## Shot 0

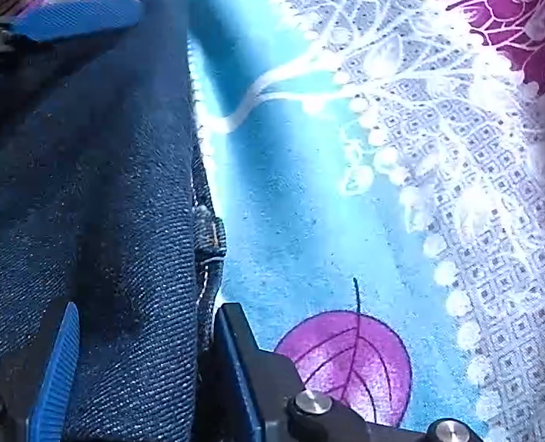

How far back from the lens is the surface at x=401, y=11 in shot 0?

About 194 millimetres from the camera.

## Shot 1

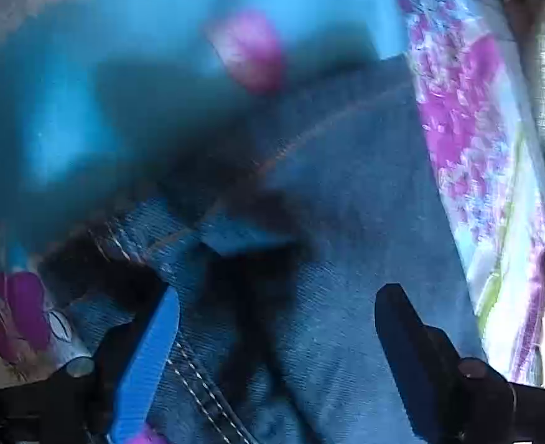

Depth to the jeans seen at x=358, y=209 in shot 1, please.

About 156 millimetres from the camera.

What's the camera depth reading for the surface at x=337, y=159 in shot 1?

Looks like 149 millimetres.

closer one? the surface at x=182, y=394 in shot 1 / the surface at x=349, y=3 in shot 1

the surface at x=182, y=394 in shot 1

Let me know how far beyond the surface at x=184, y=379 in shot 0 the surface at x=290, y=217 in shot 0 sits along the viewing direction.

47 millimetres, approximately.

